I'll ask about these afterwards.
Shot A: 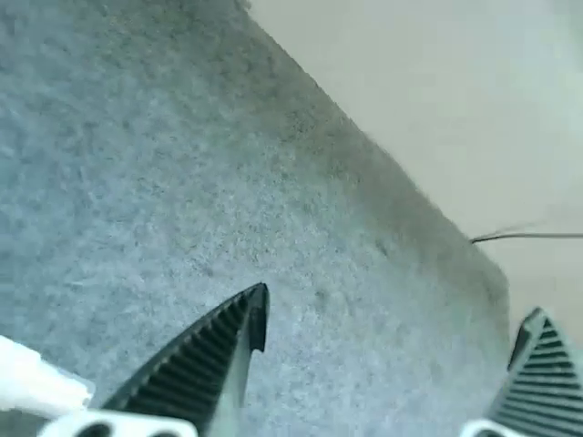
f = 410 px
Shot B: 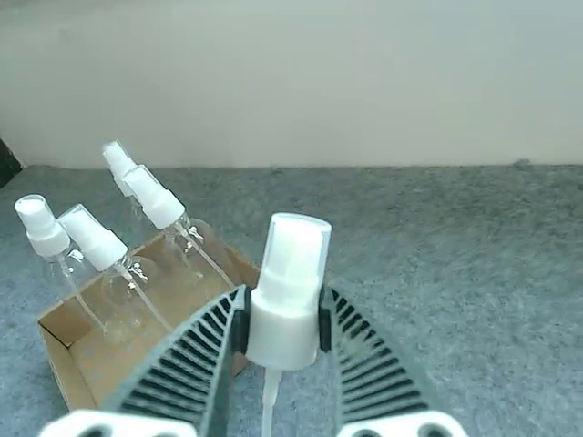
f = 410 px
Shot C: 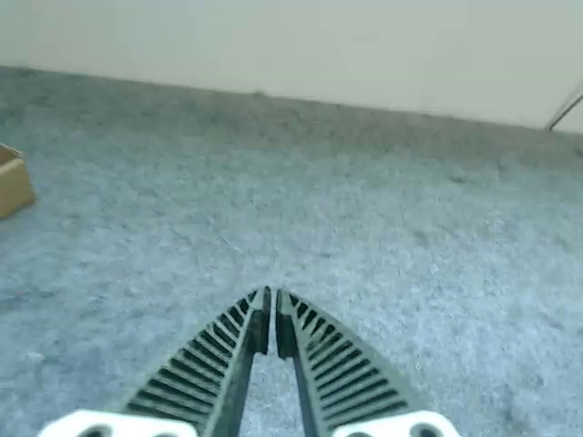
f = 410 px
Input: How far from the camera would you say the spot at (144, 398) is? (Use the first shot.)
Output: approx. 79mm
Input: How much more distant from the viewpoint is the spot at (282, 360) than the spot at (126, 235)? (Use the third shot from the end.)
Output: approx. 35mm
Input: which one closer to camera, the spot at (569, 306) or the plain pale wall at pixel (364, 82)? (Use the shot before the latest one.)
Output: the spot at (569, 306)
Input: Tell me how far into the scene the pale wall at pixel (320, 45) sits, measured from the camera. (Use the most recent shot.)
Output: approx. 462mm
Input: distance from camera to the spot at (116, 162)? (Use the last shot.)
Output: approx. 383mm
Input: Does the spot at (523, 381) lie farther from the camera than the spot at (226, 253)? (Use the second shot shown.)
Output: no
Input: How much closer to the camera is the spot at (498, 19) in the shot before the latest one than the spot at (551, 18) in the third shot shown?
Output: 129mm
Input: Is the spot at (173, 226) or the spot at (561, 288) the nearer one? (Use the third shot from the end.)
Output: the spot at (173, 226)
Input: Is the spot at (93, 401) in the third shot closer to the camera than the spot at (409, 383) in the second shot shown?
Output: no
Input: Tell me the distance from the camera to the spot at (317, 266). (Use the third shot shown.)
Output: approx. 331mm
